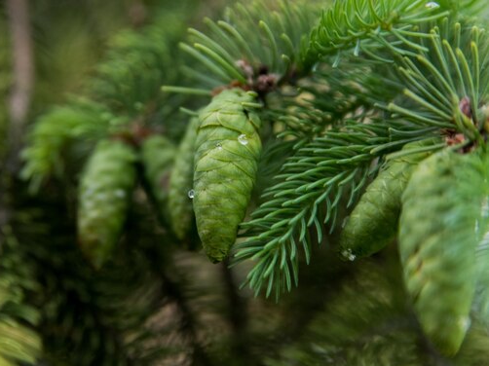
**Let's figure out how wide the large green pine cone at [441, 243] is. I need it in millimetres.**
It measures about 18 millimetres.

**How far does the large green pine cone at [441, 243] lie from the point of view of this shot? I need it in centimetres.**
22.4 centimetres or so.

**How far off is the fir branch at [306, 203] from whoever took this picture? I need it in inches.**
That's 10.5 inches.

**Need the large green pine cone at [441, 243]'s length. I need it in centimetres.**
It's 4.6 centimetres long.

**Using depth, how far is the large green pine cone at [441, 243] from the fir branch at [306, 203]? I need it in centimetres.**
I get 5.1 centimetres.

